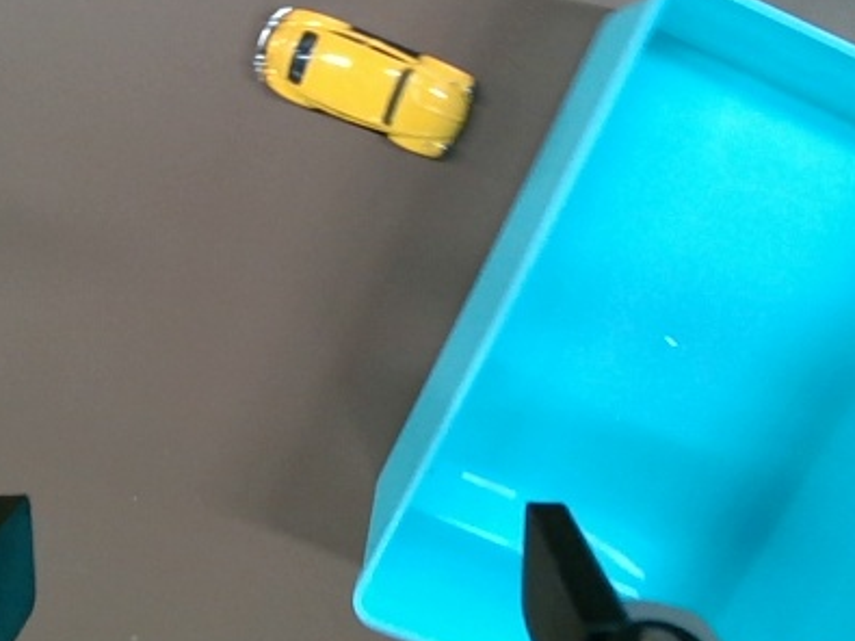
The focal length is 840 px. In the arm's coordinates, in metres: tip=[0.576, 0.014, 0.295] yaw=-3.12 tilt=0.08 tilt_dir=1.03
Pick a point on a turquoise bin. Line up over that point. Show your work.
Turquoise bin: pixel (737, 341)
Spot straight below the gripper: (339, 222)
Offset right in the image ≈ 0.220 m
Offset up in the image ≈ -0.068 m
Image right, in the arm's axes = (cos(yaw), sin(yaw)) = (cos(-3.12), sin(-3.12)) = (-1.000, -0.022)
Image up, in the arm's axes = (-sin(yaw), cos(yaw)) = (0.022, -1.000)
Move = offset right * image right + offset up * image up = 0.220 * (-1.000, -0.022) + (-0.068) * (0.022, -1.000) = (-0.221, 0.063) m
Goal = tip + move = (0.576, 0.014) + (-0.221, 0.063) = (0.355, 0.077) m
Length of the move = sqrt((-0.221)^2 + 0.063^2) = 0.230 m
Already lined up (within 0.02 m)? 0.230 >= 0.02, so no
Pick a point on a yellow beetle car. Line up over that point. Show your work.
Yellow beetle car: pixel (314, 59)
Spot straight below the gripper: (339, 222)
Offset right in the image ≈ -0.009 m
Offset up in the image ≈ 0.088 m
Image right, in the arm's axes = (cos(yaw), sin(yaw)) = (cos(-3.12), sin(-3.12)) = (-1.000, -0.022)
Image up, in the arm's axes = (-sin(yaw), cos(yaw)) = (0.022, -1.000)
Move = offset right * image right + offset up * image up = -0.009 * (-1.000, -0.022) + 0.088 * (0.022, -1.000) = (0.011, -0.088) m
Goal = tip + move = (0.576, 0.014) + (0.011, -0.088) = (0.587, -0.074) m
Length of the move = sqrt(0.011^2 + (-0.088)^2) = 0.089 m
Already lined up (within 0.02 m)? 0.089 >= 0.02, so no
